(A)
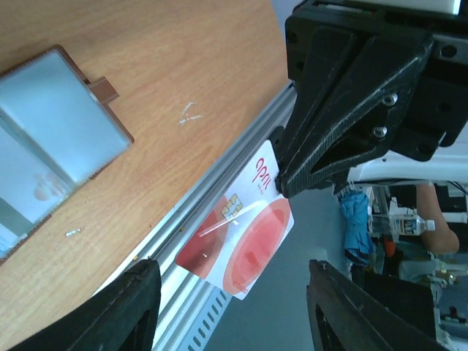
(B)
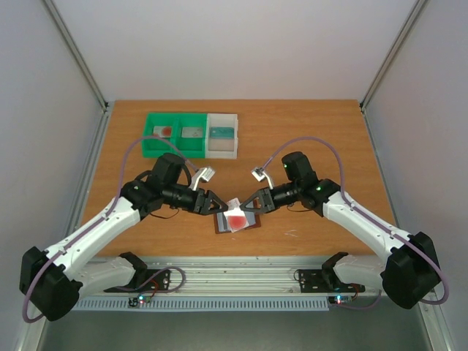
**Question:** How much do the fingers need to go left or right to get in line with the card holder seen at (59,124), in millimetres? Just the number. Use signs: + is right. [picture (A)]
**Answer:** -142

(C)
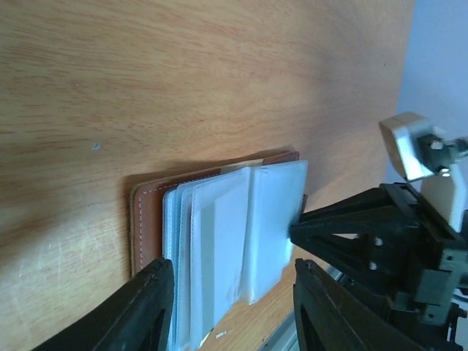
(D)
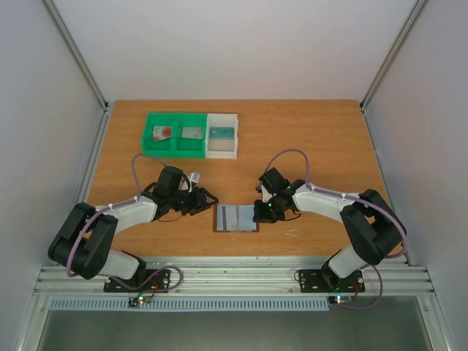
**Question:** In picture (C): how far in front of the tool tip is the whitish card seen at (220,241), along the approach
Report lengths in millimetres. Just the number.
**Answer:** 56

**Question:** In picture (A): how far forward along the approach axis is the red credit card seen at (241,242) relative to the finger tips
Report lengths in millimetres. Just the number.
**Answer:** 28

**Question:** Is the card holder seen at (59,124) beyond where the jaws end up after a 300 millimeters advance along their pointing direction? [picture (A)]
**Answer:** Nope

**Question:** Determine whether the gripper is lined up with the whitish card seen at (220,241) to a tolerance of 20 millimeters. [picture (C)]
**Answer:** Nope

